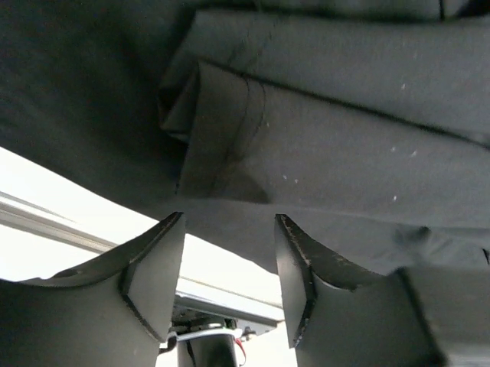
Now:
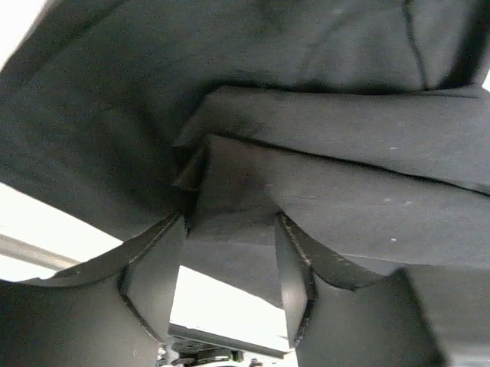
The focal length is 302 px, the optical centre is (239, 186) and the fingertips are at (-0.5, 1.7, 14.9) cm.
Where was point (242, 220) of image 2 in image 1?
[236, 171]
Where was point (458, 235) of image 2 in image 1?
[462, 193]
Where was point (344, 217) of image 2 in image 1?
[345, 170]
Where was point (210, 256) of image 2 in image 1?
[203, 216]
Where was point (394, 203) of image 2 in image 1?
[399, 154]
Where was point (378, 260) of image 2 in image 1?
[378, 221]
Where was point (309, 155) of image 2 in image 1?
[310, 95]
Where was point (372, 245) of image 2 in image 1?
[373, 204]
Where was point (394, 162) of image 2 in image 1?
[402, 106]
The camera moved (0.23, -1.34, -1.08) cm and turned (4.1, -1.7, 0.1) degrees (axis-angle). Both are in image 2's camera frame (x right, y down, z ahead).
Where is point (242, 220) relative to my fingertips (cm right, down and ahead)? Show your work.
Match in image 1: (236, 171)
Lens distortion: small
Corrected for the turn = (236, 171) rotated by (-4.1, 1.7, -0.1) degrees = (245, 193)
Disparity in y = 193 - 220 = -27 px
Pixels from centre = 193 - 186 = 7 px
Depth = (focal length × move down - pixels from centre × move ahead) / disparity = (302 × (-1.34) - 7 × (-1.08)) / (-27) = (-404.68 - (-7.56)) / (-27) = -397.12 / (-27) = 14.7 cm
Right of the camera = (x - centre x) × depth / focal length = (242 - 239) × 14.7 / 302 = 0.1 cm
Down from the camera = (y - centre y) × depth / focal length = (220 - 186) × 14.7 / 302 = 1.7 cm
Offset = (right, down, depth) - fingertips = (0.1, 1.7, 14.7) - (-0.5, 1.7, 14.9) = (0.6, 0.0, -0.2) cm
If I closed now, would that point be between the fingertips? yes
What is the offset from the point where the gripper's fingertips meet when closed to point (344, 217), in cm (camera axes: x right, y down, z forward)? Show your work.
Match in image 1: (345, 170)
Lens distortion: small
Corrected for the turn = (345, 170) rotated by (-4.1, 1.7, -0.1) degrees = (355, 191)
Disparity in y = 191 - 217 = -26 px
Pixels from centre = 191 - 186 = 5 px
Depth = (focal length × move down - pixels from centre × move ahead) / disparity = (302 × (-1.34) - 5 × (-1.08)) / (-26) = (-404.68 - (-5.4)) / (-26) = -399.28 / (-26) = 15.4 cm
Right of the camera = (x - centre x) × depth / focal length = (344 - 239) × 15.4 / 302 = 5.4 cm
Down from the camera = (y - centre y) × depth / focal length = (217 - 186) × 15.4 / 302 = 1.6 cm
Offset = (right, down, depth) - fingertips = (5.4, 1.6, 15.4) - (-0.5, 1.7, 14.9) = (5.9, -0.1, 0.5) cm
If I closed now, would that point be between the fingertips? no
